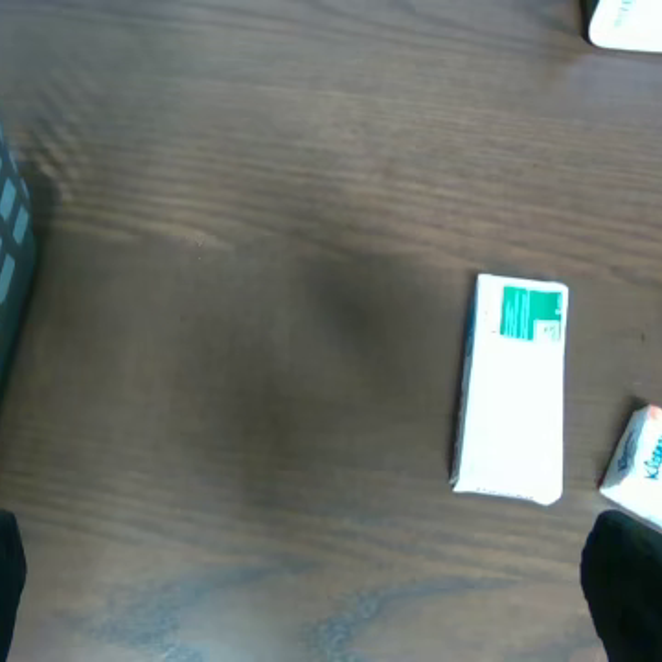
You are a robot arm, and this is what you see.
Does the white box @ (x=508, y=456) measure less than 8cm from side to side?
A: Yes
B: No
Answer:
A
From where this photo was taken, how far away is the white box @ (x=508, y=456)?
A: 15cm
B: 30cm
Answer:
B
